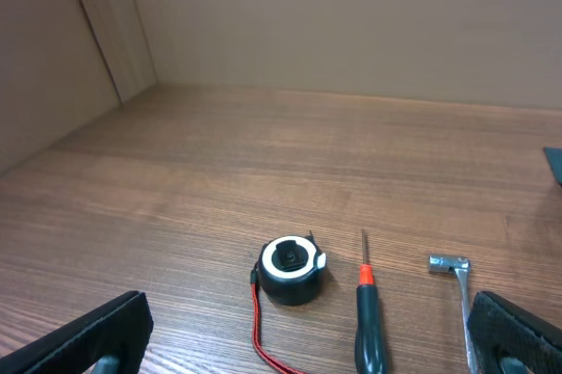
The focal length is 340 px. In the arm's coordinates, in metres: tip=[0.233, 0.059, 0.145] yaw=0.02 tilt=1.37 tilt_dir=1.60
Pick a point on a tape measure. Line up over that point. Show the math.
Tape measure: pixel (289, 271)
Going straight down, the gripper lands: below the picture
Gap right in the picture ≈ -0.023 m
Gap up in the picture ≈ 0.113 m
Picture right, in the arm's axes = (cos(yaw), sin(yaw)) = (cos(0.02), sin(0.02)) = (1.000, 0.020)
Picture up, in the arm's axes = (-sin(yaw), cos(yaw)) = (-0.020, 1.000)
Move = gap right × picture right + gap up × picture up = -0.023 × (1.000, 0.020) + 0.113 × (-0.020, 1.000) = (-0.025, 0.113) m
New position = tip + move = (0.233, 0.059) + (-0.025, 0.113) = (0.208, 0.172) m
Length of the move = √((-0.025)² + 0.113²) = 0.116 m
Lined up before moving (within 0.02 m)? 0.116 ≥ 0.02, so no
